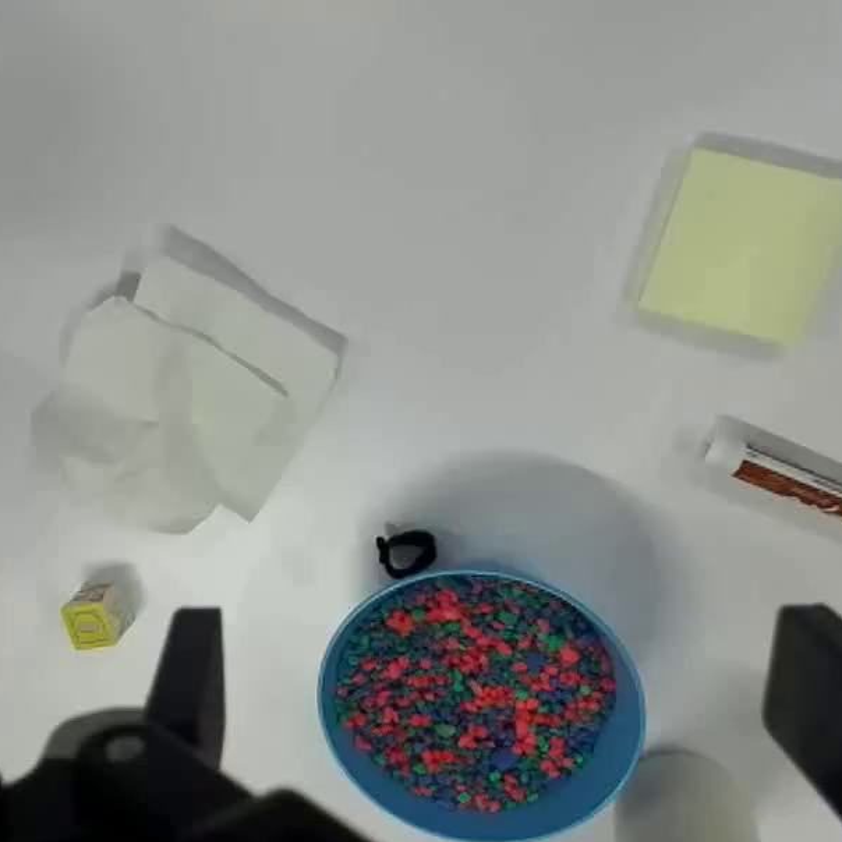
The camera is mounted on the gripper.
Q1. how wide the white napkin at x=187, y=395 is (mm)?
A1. 151 mm

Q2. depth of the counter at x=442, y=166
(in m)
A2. 0.512 m

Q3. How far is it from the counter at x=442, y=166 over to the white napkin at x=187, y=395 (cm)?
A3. 19.1 cm

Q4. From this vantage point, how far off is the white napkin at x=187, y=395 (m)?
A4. 0.592 m

